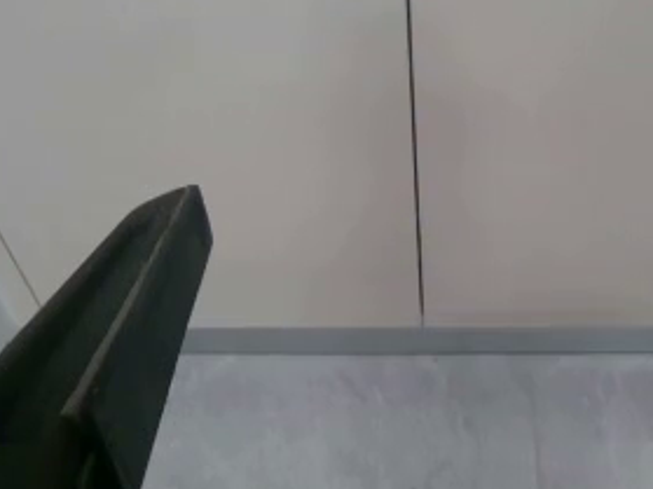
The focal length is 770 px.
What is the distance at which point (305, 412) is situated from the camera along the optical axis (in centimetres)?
87.3

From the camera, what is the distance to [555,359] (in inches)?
34.33

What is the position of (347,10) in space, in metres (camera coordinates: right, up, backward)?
(0.016, 0.166, -0.547)

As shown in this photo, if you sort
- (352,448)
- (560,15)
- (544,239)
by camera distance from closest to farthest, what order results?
(560,15) → (544,239) → (352,448)

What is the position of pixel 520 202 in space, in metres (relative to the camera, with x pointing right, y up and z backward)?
(0.173, 0.037, -0.664)

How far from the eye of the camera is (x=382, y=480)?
2.643ft

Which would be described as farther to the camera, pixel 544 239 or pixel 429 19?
pixel 544 239

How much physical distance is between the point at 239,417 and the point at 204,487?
0.283ft

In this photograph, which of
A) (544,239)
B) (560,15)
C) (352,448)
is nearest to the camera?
(560,15)

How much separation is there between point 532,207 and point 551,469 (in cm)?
30.3

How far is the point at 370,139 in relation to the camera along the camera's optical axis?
62.7cm

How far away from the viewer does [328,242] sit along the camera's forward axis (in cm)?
71.9

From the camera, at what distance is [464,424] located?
2.740 feet

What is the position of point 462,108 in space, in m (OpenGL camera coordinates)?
(0.108, 0.107, -0.597)

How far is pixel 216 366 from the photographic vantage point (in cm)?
92.5

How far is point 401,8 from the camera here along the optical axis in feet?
1.78

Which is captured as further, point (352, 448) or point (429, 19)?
point (352, 448)

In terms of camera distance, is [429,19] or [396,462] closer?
[429,19]

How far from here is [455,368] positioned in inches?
34.74

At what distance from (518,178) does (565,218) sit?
0.07 meters

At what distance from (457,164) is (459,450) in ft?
1.12

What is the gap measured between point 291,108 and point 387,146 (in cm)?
8.4

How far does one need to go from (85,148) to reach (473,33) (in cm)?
33.1
